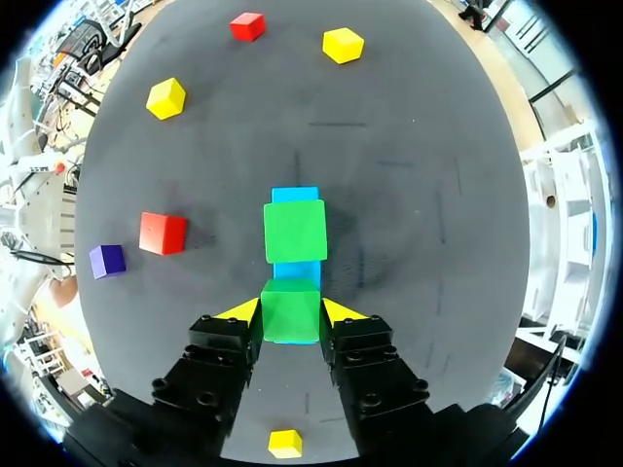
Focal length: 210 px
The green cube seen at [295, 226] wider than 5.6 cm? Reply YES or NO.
NO
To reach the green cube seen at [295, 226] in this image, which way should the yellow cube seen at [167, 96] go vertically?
down
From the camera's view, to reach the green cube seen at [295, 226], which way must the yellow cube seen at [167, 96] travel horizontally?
right
